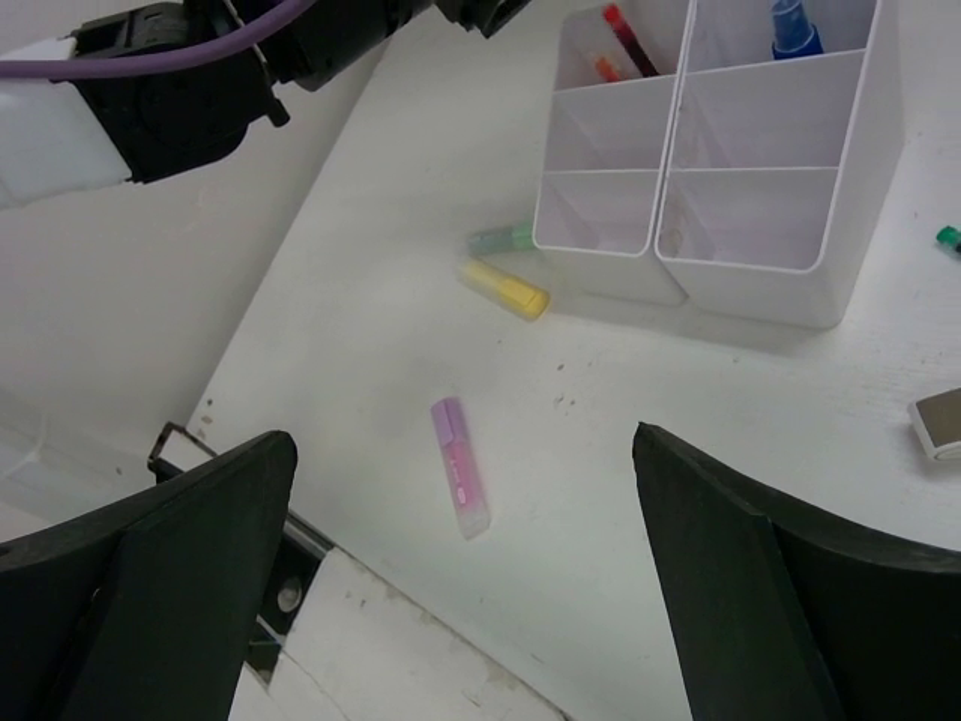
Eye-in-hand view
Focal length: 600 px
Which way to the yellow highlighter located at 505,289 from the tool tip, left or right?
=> right
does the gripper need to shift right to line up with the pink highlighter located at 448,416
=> nope
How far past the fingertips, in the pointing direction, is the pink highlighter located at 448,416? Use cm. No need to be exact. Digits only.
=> 20
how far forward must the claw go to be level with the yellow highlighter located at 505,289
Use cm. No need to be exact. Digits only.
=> 29
